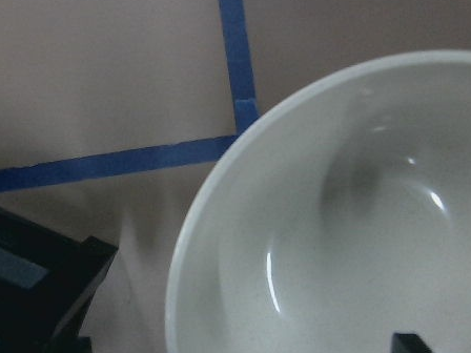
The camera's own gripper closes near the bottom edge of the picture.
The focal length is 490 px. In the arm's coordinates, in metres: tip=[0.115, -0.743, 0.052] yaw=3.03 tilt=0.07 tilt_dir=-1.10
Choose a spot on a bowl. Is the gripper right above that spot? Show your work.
Bowl: pixel (367, 215)
Where the gripper would land: (236, 314)
Gap right in the image ≈ 0.055 m
Gap up in the image ≈ 0.035 m
Image right, in the arm's axes = (cos(yaw), sin(yaw)) = (cos(3.03), sin(3.03)) = (-0.994, 0.111)
Image up, in the arm's axes = (-sin(yaw), cos(yaw)) = (-0.111, -0.994)
Move = gap right × image right + gap up × image up = 0.055 × (-0.994, 0.111) + 0.035 × (-0.111, -0.994) = (-0.059, -0.029) m
New position = tip + move = (0.115, -0.743) + (-0.059, -0.029) = (0.056, -0.772) m
Length of the move = √((-0.059)² + (-0.029)²) = 0.066 m
Lined up (within 0.02 m)? 0.066 ≥ 0.02, so no
